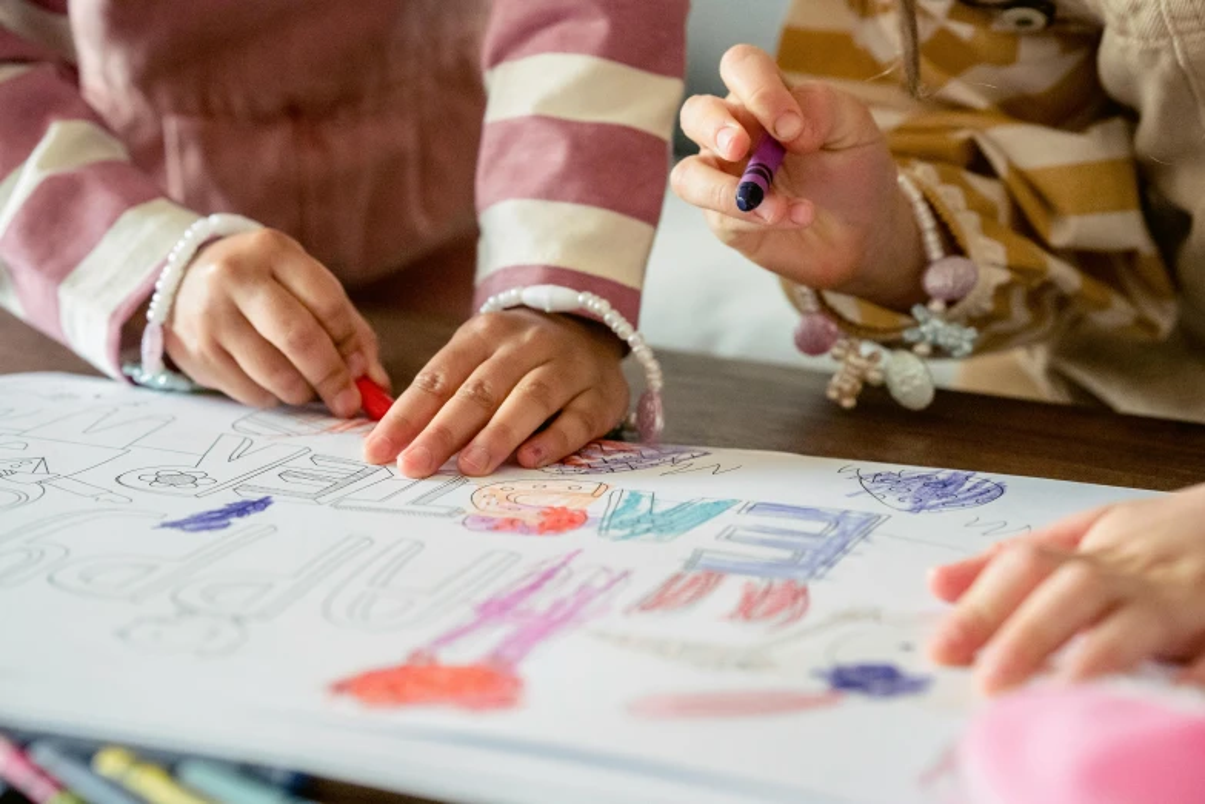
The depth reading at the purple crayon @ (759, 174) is 0.543 metres.
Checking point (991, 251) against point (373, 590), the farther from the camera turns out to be point (991, 251).
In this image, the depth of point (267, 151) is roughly 0.751 metres.
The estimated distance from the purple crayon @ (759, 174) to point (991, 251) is 0.160 metres.
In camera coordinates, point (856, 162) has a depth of 0.617 metres.
